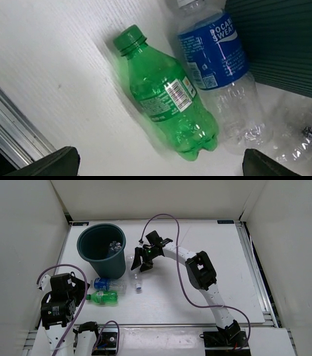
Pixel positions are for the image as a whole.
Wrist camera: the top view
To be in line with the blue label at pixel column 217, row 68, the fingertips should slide six centimetres right.
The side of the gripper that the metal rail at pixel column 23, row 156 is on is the left.
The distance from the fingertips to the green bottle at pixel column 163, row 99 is sixteen centimetres.
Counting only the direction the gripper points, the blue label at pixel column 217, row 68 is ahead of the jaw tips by sixteen centimetres.
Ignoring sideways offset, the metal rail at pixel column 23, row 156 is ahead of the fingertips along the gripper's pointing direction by nine centimetres.
